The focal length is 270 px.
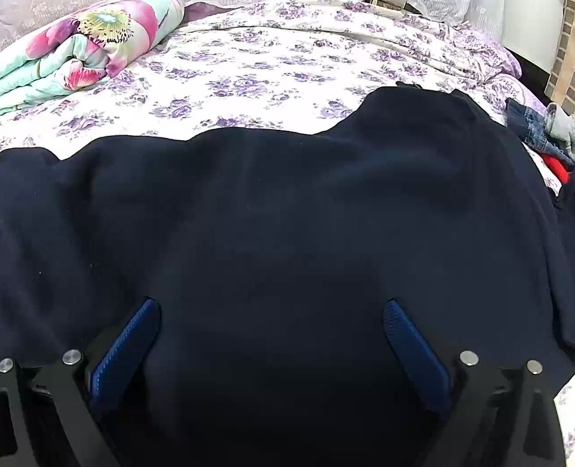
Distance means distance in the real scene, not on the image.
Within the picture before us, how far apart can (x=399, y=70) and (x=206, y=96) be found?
0.367m

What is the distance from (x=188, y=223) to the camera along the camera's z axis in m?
0.112

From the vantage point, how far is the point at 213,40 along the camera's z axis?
0.418 meters

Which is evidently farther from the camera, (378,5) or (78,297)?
(378,5)

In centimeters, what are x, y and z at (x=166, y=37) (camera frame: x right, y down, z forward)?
(-24.6, -40.9, 41.8)

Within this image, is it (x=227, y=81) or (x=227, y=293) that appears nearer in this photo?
(x=227, y=293)

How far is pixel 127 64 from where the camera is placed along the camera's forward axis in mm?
265

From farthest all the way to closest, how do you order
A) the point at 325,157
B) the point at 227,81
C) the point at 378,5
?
the point at 378,5, the point at 227,81, the point at 325,157

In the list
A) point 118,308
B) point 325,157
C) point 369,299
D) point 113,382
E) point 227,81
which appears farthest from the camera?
point 227,81

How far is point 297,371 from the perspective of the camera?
89 millimetres

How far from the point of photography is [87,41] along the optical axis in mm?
205

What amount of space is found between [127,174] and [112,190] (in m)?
0.011

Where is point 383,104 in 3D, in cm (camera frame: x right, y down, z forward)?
(7.4, -9.6, 18.1)

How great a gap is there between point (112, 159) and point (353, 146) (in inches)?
5.25

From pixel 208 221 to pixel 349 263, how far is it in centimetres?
6.4

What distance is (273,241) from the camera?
0.116 metres

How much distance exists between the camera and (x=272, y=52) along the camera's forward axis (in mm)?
404

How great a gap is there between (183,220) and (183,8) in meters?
0.665

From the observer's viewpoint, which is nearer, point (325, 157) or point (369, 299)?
point (369, 299)

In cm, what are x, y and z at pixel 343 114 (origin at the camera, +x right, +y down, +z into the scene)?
(5.6, -11.5, 24.5)

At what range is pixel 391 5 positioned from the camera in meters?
0.501

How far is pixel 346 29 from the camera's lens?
453 mm
